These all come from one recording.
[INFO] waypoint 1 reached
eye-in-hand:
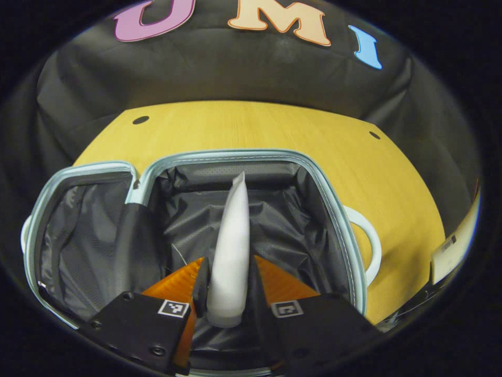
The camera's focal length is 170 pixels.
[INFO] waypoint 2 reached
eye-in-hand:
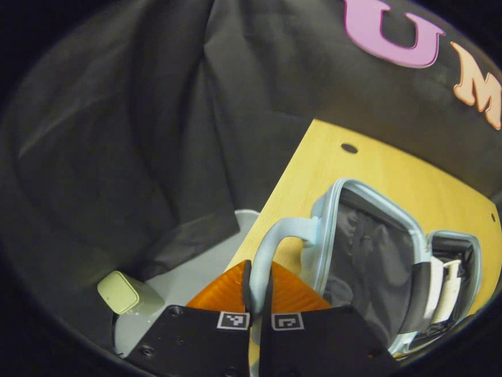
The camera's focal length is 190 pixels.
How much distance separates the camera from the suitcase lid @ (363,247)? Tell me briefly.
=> Maybe 0.237 m.
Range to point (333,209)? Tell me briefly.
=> Somewhere near 0.171 m.
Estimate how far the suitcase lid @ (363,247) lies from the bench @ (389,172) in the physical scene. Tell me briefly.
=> Somewhere around 0.311 m.
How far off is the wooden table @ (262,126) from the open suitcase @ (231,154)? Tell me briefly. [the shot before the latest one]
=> I get 0.248 m.
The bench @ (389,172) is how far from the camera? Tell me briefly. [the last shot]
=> 0.407 m, roughly.
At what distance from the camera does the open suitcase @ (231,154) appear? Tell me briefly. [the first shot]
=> I'd say 0.206 m.
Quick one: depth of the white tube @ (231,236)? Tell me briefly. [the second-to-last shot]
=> 0.128 m.
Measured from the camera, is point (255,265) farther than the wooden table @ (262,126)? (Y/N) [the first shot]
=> N.
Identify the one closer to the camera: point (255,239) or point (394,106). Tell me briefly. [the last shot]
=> The closer one is point (255,239).
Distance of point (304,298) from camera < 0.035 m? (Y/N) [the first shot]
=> N.
